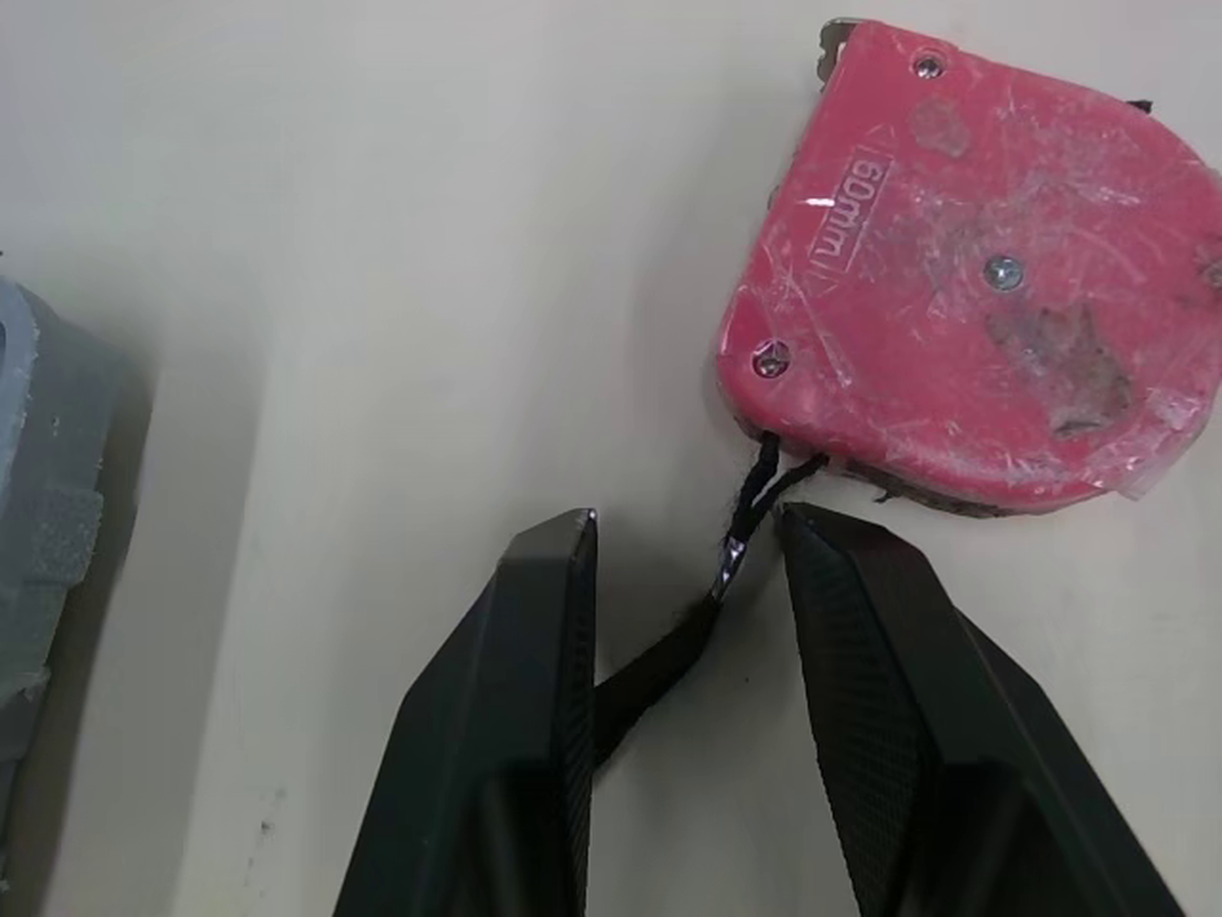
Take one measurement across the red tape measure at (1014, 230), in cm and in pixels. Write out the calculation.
Actual size: about 5.9 cm
Endpoints: (922, 494), (1066, 82)
Apparent size = sqrt((1066 - 922)^2 + (494 - 82)^2) = 436 px
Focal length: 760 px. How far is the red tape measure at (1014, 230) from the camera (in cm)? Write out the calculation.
Distance from the camera = focal length * actual size / apparent size = 760 * 5.9 / 436 = 10.3 cm
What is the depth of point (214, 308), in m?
0.121
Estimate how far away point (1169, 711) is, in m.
0.098
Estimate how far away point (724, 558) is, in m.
0.104
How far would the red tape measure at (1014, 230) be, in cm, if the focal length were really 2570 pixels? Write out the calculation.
Distance from the camera = focal length * actual size / apparent size = 2570 * 5.9 / 436 = 34.8 cm
